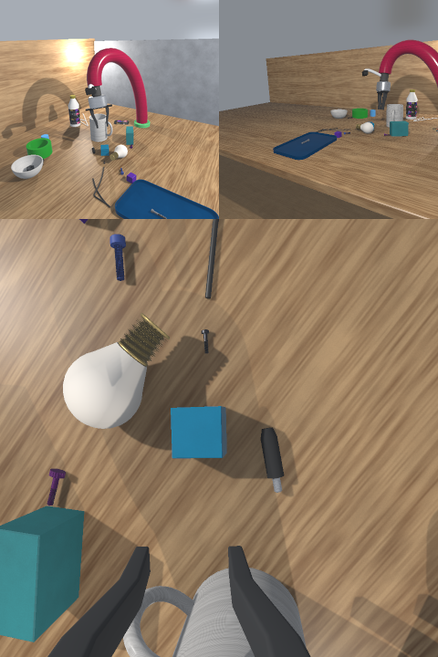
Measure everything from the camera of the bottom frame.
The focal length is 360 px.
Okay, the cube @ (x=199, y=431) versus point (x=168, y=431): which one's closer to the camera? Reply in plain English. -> The cube @ (x=199, y=431).
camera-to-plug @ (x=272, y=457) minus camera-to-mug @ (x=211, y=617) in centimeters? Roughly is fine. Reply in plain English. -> The gap is 5 cm.
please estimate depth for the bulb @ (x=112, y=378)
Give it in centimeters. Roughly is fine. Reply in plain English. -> Roughly 23 cm from the viewpoint.
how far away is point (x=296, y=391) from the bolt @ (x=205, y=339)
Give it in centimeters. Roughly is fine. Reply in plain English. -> Around 7 cm, point to point.
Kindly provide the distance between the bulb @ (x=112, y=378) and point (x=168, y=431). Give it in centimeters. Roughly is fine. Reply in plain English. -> My estimate is 7 cm.
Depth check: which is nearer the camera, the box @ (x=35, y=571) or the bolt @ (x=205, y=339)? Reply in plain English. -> The box is closest.
